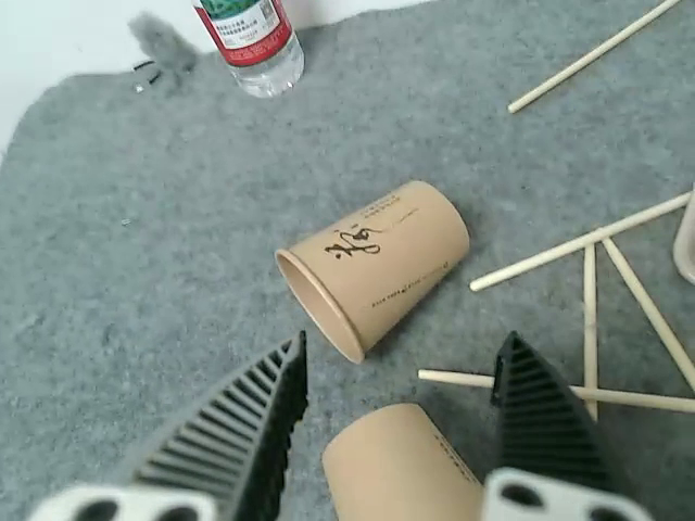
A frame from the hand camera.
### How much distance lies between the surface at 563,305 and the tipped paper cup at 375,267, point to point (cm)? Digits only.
10.6

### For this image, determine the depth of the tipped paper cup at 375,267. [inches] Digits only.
9.5

